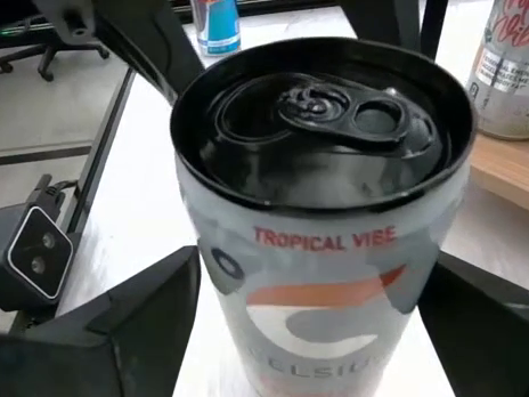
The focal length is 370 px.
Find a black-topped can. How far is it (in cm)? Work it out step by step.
Position in the image: (323, 124)
Endpoints: (194, 224), (449, 224)
Apparent size = 449 - 194 = 255 px
Physical size ~ 4.9 cm
Distance = focal length * physical size / apparent size = 370 * 4.9 / 255 = 7.1 cm
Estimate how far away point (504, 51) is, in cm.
19.1
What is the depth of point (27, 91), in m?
1.918
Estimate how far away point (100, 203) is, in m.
0.273
